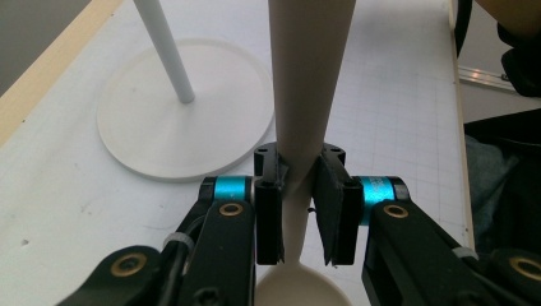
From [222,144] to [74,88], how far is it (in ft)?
0.700

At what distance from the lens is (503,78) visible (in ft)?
3.789

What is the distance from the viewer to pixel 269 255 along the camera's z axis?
0.081 m

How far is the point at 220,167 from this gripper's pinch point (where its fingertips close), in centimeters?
18.6

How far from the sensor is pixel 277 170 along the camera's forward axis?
0.284 ft

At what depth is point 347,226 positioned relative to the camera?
3.07 inches

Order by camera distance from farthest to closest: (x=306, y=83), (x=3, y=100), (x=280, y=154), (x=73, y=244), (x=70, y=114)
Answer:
(x=3, y=100), (x=70, y=114), (x=73, y=244), (x=280, y=154), (x=306, y=83)

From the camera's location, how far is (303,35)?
0.062 metres

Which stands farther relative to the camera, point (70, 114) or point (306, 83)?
point (70, 114)

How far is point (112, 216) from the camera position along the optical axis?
10.73 inches

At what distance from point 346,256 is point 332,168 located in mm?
26

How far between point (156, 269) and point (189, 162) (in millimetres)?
245

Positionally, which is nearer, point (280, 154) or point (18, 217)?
point (280, 154)

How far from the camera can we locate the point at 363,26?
41.7 centimetres

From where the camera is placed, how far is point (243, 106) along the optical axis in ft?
1.073

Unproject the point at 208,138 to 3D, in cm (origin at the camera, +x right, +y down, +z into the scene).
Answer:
(-6.8, -1.6, 30.5)

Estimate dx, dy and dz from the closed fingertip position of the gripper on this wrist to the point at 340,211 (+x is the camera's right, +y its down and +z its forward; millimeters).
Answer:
(10, 9, -37)

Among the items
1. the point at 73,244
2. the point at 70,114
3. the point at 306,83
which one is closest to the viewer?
the point at 306,83

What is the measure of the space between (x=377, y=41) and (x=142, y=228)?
39.0 cm

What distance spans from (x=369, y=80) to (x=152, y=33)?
265mm

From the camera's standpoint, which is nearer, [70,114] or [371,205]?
[371,205]

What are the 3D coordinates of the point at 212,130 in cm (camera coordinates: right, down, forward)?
(-6.5, -2.5, 31.0)

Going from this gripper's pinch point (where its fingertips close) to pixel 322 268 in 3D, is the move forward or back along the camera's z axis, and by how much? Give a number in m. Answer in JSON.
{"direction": "forward", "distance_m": 0.141}

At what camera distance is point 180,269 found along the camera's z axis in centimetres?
5.9

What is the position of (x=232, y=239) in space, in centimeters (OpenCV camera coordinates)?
(-0.8, 1.9, 6.0)

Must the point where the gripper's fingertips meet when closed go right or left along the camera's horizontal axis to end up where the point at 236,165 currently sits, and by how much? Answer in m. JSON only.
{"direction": "left", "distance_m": 0.047}

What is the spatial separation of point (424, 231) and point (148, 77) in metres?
0.355
